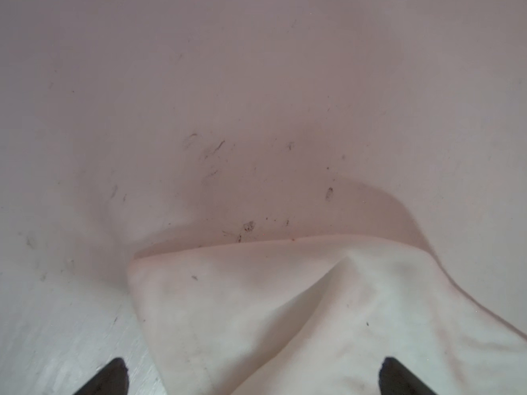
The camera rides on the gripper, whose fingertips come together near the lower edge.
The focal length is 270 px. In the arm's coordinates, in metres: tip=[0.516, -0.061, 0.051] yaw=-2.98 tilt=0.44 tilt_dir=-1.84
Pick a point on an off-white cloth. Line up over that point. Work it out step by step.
Off-white cloth: pixel (273, 324)
Where the gripper would land: (235, 331)
Gap right in the picture ≈ 0.019 m
Gap up in the picture ≈ 0.002 m
Picture right, in the arm's axes = (cos(yaw), sin(yaw)) = (cos(-2.98), sin(-2.98)) = (-0.987, -0.161)
Picture up, in the arm's axes = (-sin(yaw), cos(yaw)) = (0.161, -0.987)
Move = gap right × picture right + gap up × picture up = 0.019 × (-0.987, -0.161) + 0.002 × (0.161, -0.987) = (-0.018, -0.005) m
Target = tip + move = (0.516, -0.061) + (-0.018, -0.005) = (0.498, -0.066) m
Length of the move = √((-0.018)² + (-0.005)²) = 0.019 m
Lined up before moving (within 0.02 m)? 0.019 < 0.02, so yes
